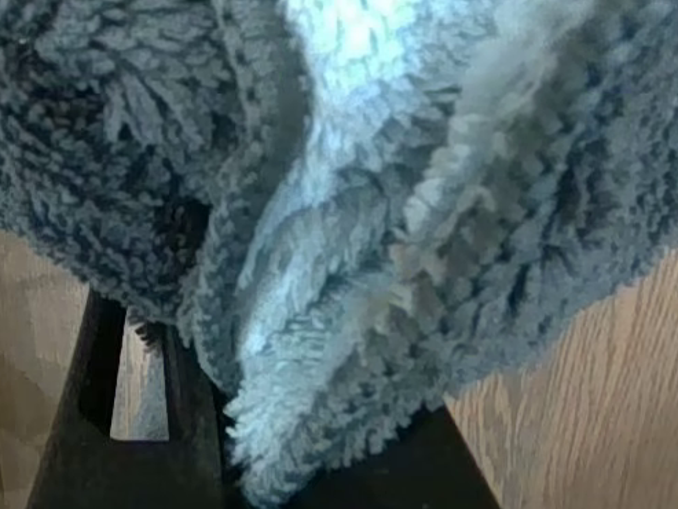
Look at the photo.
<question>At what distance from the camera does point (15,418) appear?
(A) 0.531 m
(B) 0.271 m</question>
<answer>A</answer>
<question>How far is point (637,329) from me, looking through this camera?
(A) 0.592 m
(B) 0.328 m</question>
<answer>A</answer>
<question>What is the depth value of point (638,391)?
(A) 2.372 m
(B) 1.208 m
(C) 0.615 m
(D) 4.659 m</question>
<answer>C</answer>
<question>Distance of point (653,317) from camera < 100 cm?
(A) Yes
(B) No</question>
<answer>A</answer>
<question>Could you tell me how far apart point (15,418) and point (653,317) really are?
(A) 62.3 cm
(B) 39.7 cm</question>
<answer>B</answer>
